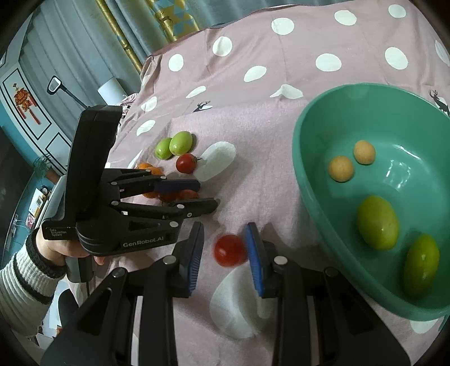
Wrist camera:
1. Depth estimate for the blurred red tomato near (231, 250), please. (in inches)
4.8 in
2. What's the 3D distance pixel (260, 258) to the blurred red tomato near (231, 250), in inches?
1.8 in
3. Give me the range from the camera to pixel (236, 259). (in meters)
0.123 m
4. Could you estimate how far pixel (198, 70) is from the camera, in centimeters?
48.6 cm
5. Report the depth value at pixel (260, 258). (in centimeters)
8.0 cm
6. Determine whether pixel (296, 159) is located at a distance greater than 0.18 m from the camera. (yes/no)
No
